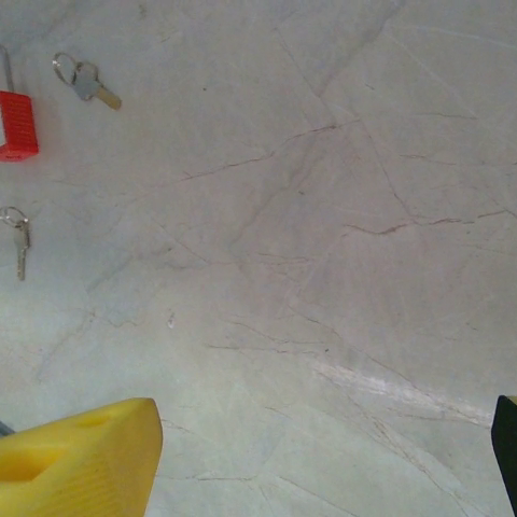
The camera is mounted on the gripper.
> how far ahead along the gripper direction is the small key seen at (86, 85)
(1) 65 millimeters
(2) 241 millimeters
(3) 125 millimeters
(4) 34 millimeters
2
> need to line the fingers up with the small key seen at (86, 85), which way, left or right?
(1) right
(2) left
2
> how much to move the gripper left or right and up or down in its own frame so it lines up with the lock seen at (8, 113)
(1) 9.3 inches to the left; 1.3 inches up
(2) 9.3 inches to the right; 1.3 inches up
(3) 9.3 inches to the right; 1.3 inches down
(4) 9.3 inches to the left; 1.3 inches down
1
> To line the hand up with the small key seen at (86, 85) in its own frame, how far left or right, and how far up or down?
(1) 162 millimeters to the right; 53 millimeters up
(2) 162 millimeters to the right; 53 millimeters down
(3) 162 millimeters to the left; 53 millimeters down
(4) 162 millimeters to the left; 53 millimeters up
4
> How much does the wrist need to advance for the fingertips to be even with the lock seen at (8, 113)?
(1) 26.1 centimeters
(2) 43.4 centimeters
1
